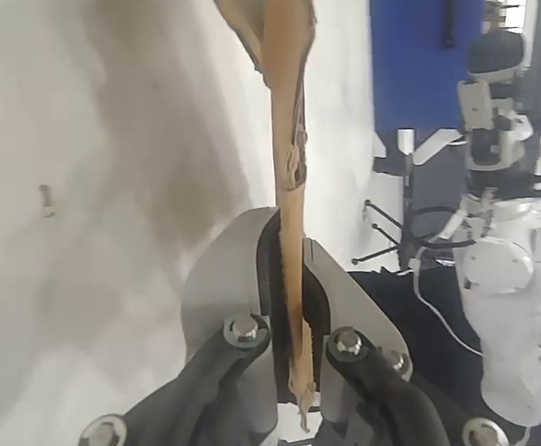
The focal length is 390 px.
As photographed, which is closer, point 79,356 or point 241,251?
point 241,251

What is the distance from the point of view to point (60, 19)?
147mm

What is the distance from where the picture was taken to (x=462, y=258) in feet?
1.493

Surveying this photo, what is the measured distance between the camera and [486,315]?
50.1 cm

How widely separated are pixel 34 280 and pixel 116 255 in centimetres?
3.7

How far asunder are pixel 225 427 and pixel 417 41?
685 millimetres

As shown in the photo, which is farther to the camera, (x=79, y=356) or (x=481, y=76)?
(x=481, y=76)

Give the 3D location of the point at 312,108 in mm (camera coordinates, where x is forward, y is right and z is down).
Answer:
(365, 39, -107)

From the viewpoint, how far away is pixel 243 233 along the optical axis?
0.126 m

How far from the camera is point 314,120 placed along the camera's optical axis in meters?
0.374

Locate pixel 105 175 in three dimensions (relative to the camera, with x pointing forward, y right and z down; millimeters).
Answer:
(166, -69, -20)

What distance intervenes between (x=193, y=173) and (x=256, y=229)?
10.1 centimetres

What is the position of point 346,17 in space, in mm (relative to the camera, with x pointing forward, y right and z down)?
(436, 85, -231)

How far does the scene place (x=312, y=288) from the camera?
0.116m

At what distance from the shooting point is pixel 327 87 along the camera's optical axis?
15.77 inches

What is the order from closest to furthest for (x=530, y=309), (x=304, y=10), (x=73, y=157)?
(x=304, y=10), (x=73, y=157), (x=530, y=309)

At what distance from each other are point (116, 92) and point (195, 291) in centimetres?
10.6

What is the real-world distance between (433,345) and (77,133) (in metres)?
0.791

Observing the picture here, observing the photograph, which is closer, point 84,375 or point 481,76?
point 84,375

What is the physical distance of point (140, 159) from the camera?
18.2 cm

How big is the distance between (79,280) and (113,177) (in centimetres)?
4.5

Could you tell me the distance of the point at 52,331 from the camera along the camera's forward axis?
5.74 inches

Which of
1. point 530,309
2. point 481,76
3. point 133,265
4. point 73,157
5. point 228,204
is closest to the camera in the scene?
point 73,157
